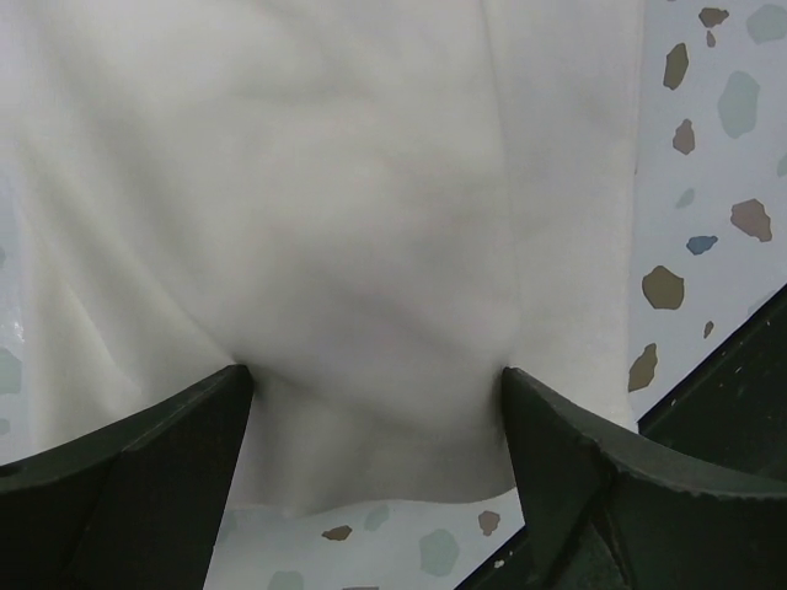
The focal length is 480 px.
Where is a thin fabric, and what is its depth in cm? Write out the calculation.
Position in the image: (362, 202)
Opposite edges: (23, 256), (628, 256)
Apparent size = 628 − 23 = 605 px
Real size ≈ 18.7 cm
Depth = focal length × real size / apparent size = 480 × 18.7 / 605 = 14.8 cm
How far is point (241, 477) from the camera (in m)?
0.157
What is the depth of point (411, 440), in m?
0.163
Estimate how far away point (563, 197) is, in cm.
15.6
